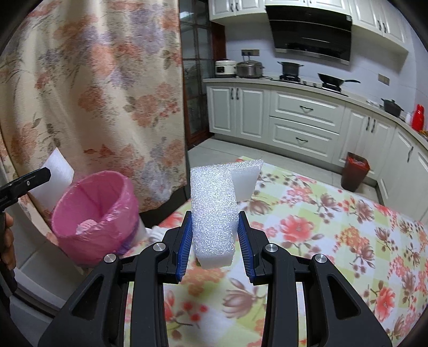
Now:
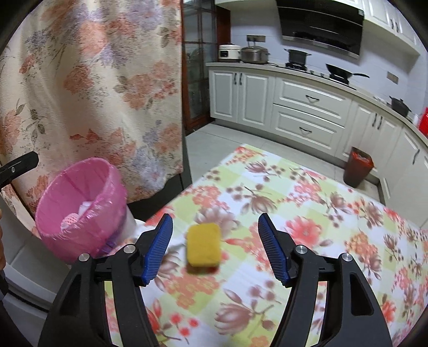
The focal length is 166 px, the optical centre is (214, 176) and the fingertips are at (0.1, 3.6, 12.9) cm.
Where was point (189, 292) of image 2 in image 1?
[199, 281]
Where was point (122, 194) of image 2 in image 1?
[135, 203]
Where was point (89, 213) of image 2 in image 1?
[108, 217]
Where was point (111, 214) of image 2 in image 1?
[128, 218]
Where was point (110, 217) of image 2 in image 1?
[126, 221]
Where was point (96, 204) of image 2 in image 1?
[115, 209]
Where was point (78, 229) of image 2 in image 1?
[98, 230]
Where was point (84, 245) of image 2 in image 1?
[103, 246]
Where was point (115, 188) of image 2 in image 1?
[131, 196]
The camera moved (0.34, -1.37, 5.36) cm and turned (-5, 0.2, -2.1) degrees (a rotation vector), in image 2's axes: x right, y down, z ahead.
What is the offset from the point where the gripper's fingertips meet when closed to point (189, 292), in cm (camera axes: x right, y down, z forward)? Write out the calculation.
In image 1: (199, 281)
Lens distortion: too large to triangulate
Depth ≈ 19.2 cm
Right of the camera ≈ -3.6 cm
Down from the camera ≈ 16.6 cm
From the fingertips = (right, down, depth) - fingertips = (-3.6, 16.6, 19.2) - (0.1, 3.6, 12.9) = (-3.7, 13.0, 6.3) cm
Would closing now pinch that exact spot? no
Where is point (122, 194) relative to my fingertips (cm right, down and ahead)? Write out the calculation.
In image 1: (135, 203)
Lens distortion: too large to triangulate
Depth ≈ 30.4 cm
Right of the camera ≈ -19.1 cm
Down from the camera ≈ 3.8 cm
From the fingertips = (right, down, depth) - fingertips = (-19.1, 3.8, 30.4) - (0.1, 3.6, 12.9) = (-19.2, 0.2, 17.5) cm
Would closing now pinch that exact spot? no
